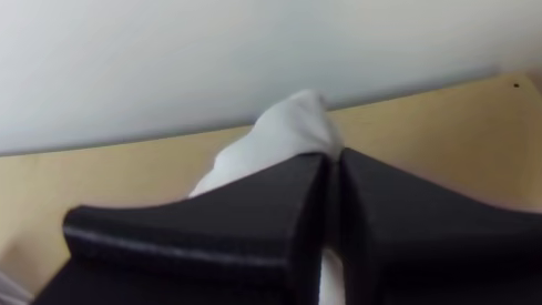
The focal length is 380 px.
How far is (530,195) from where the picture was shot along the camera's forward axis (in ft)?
0.906

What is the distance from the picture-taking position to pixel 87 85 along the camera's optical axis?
15.80 inches

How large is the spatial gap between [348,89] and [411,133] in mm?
105

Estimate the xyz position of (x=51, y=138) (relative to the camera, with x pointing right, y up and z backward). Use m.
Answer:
(-0.303, 0.001, -0.465)

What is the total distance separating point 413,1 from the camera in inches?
13.49

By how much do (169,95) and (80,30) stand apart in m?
0.124

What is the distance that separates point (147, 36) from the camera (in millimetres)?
357

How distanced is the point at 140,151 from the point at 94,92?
0.087m

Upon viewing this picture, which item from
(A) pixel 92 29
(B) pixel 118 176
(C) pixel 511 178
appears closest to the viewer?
(C) pixel 511 178

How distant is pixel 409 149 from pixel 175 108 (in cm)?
26.0

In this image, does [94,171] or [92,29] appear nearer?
[92,29]

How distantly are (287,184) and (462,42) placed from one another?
0.402 m

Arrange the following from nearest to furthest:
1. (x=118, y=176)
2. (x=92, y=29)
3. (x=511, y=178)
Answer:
(x=511, y=178), (x=92, y=29), (x=118, y=176)

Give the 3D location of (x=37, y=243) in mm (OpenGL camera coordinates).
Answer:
(-257, -115, -355)

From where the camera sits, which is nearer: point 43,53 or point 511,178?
point 511,178

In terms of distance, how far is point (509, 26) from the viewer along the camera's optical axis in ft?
1.221

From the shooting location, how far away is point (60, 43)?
35.6cm

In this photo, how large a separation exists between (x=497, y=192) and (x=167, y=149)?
328 mm

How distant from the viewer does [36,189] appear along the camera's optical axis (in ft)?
1.326

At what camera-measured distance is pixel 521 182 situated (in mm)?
287

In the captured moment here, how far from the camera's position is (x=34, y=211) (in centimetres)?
38.4

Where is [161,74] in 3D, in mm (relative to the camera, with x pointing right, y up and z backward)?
(-120, 78, -395)
